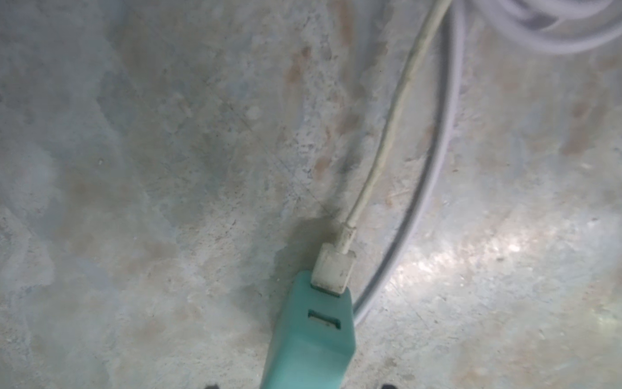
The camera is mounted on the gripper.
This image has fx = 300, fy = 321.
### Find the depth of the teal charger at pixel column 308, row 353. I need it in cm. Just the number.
10.3

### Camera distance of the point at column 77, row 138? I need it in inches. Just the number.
5.0

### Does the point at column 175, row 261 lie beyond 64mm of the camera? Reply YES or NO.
YES

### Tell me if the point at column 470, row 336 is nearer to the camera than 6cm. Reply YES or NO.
NO

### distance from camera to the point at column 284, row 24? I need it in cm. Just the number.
10.8

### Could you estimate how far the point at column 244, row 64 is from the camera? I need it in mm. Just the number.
113

